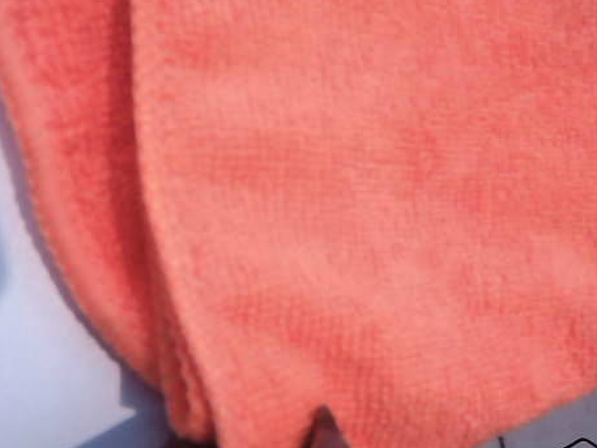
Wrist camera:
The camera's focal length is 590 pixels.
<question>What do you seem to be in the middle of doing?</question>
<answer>Probably handling a cloth</answer>
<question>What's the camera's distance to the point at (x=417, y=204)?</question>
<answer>0.13 m</answer>
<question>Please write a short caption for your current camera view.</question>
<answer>A blurry close-up of a fuzzy coral cloth over a pale surface.</answer>
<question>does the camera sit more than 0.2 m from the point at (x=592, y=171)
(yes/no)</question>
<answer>no</answer>
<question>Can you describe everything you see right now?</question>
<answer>A coral-colored, soft-looking cloth with stitched edges fills most of my view, and it appears folded or overlapping on the left. Behind it is a pale, bluish-white surface with some shadows. A dark tip pokes in at the bottom edge, and the picture is a bit blurry.</answer>
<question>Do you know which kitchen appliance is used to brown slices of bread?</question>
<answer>A toaster</answer>
